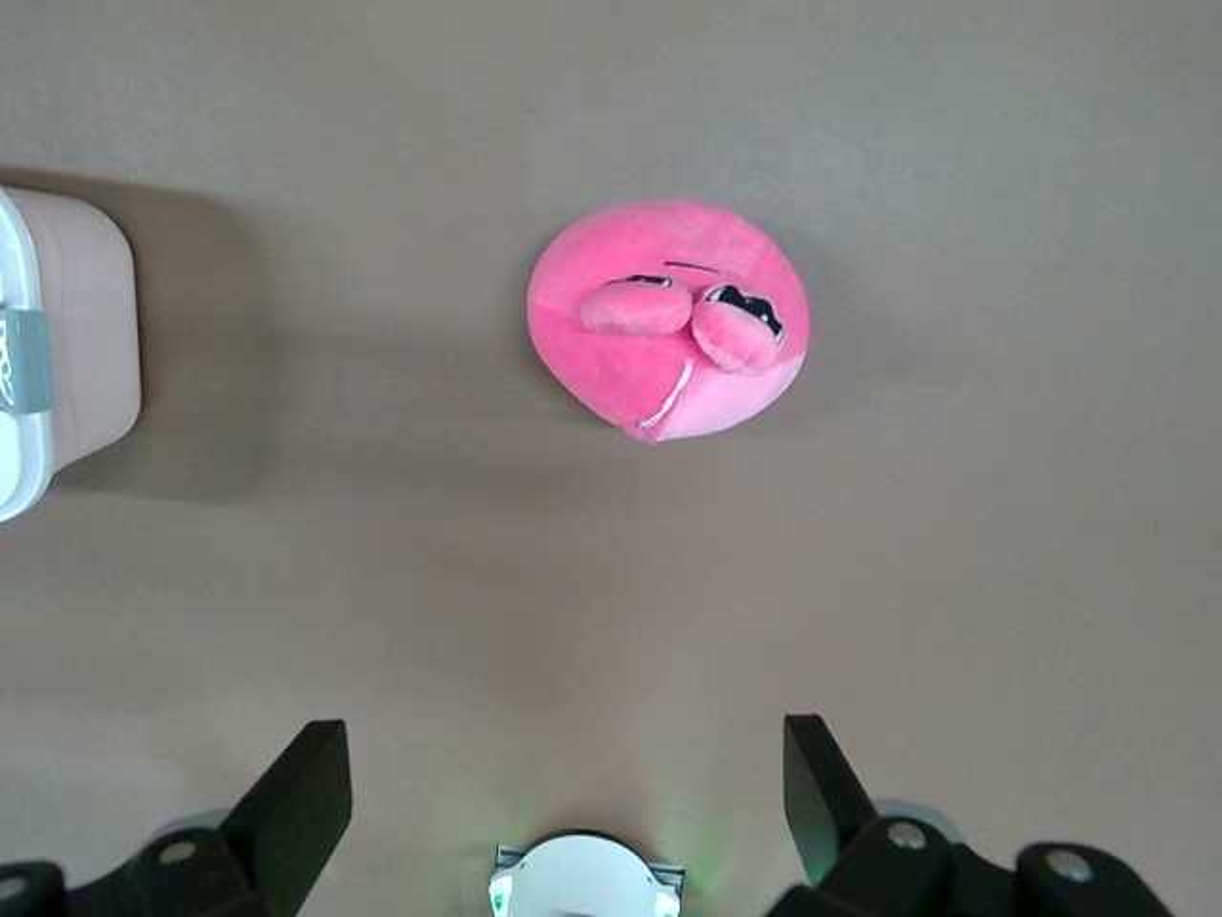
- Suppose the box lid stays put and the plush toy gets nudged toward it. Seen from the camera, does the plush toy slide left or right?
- left
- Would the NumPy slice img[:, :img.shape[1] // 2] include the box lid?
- yes
